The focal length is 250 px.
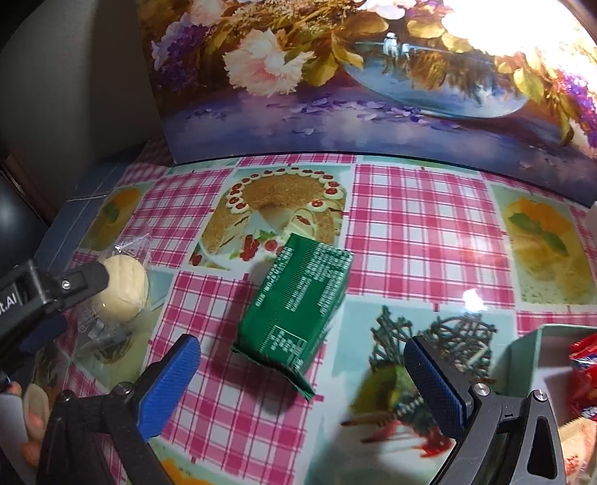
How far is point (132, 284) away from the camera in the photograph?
0.506ft

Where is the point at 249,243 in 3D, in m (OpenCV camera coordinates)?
(-0.036, 0.001, 0.180)

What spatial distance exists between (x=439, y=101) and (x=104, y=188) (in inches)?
19.87

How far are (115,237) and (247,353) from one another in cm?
23.7

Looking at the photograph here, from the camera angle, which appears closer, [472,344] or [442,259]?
[472,344]

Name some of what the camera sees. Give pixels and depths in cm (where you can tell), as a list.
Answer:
- open box (536, 342)
- green packet (296, 306): 11.8 cm

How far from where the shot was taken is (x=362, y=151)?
0.216 metres

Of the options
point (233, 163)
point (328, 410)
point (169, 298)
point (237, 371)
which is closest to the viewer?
point (328, 410)

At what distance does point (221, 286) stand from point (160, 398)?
10.3 cm

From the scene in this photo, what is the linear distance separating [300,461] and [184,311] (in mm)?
126

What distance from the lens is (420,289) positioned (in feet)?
0.438

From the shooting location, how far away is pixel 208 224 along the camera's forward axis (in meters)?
0.204

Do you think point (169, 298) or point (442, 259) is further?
point (169, 298)

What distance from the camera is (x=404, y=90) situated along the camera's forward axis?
165 mm

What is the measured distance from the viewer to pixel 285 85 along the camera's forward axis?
0.194 meters

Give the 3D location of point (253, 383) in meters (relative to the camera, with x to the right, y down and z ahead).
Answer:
(-0.026, 0.079, 0.121)

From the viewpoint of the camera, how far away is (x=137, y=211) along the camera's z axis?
0.823ft

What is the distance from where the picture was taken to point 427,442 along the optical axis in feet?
0.268
